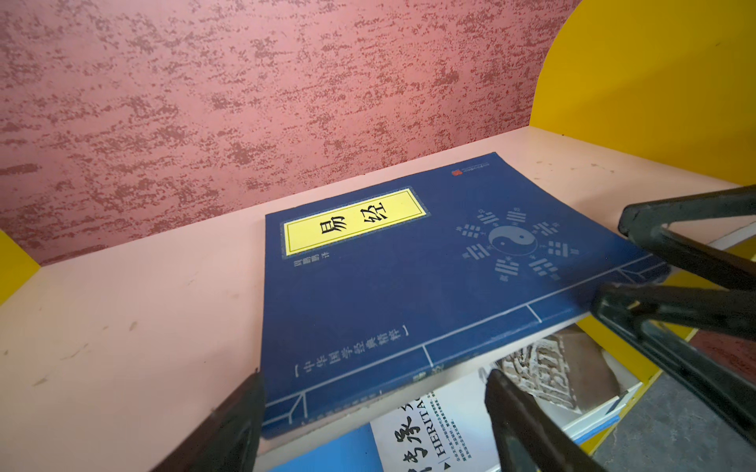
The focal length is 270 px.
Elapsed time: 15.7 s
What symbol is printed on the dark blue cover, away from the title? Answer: It has a yin-yang symbol surrounded by eight trigrams.
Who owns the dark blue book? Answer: I can't tell from the photo who owns the book.
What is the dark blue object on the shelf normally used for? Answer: Reading.
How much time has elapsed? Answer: The elapsed time is 15.7 s.
Let me know the length of the yellow label near 354,221. Reply in plain English. Answer: It measures roughly 0.092 metres.
